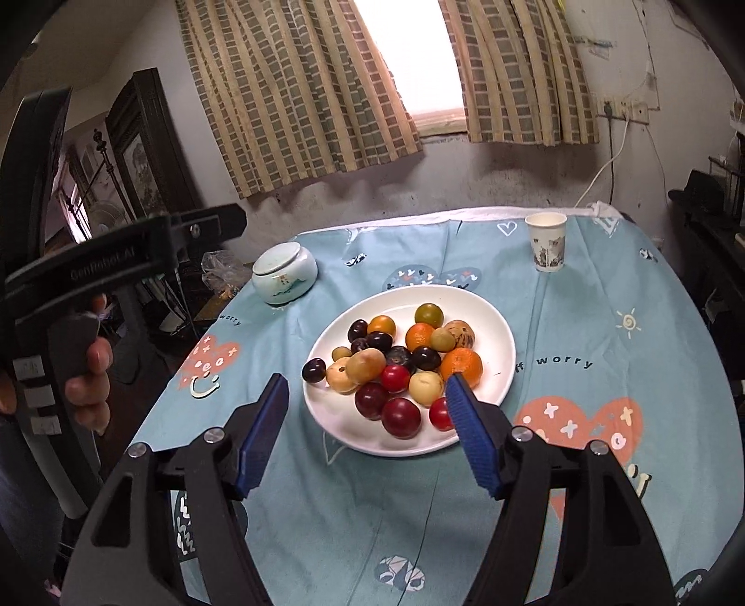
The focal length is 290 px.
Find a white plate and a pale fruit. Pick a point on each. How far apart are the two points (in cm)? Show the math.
White plate: at (335, 411), depth ≈ 31.4 cm
Pale fruit: at (366, 365), depth ≈ 28.8 cm
Gap across the image ≈ 7.2 cm
Depth gap = 31.4 - 28.8 = 2.6 cm
Total distance = √(gap across the image² + depth gap²) = √(7.2² + 2.6²) = 7.7 cm
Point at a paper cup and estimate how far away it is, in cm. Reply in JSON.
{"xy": [547, 228], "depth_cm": 34.8}
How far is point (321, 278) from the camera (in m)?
0.57
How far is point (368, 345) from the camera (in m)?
0.34
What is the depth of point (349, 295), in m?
0.50
